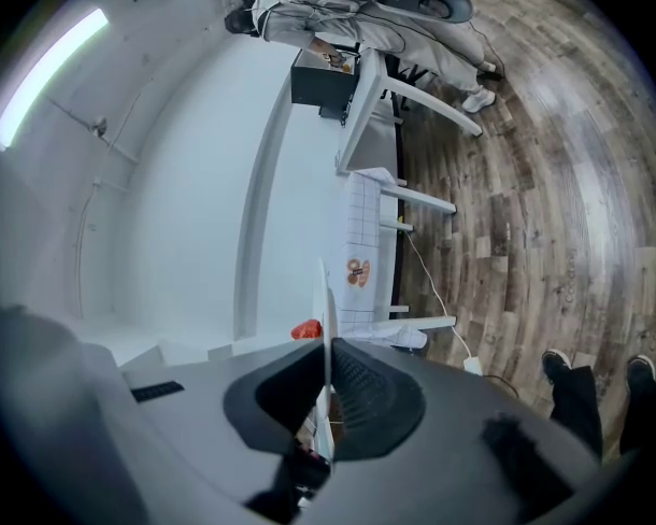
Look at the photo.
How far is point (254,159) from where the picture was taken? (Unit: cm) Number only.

113.3

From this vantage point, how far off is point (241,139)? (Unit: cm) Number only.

111.1

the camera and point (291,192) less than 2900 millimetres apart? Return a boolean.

true

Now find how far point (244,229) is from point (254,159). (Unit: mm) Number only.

592

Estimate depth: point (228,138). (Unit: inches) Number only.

43.1

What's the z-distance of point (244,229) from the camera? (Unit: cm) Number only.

119.6

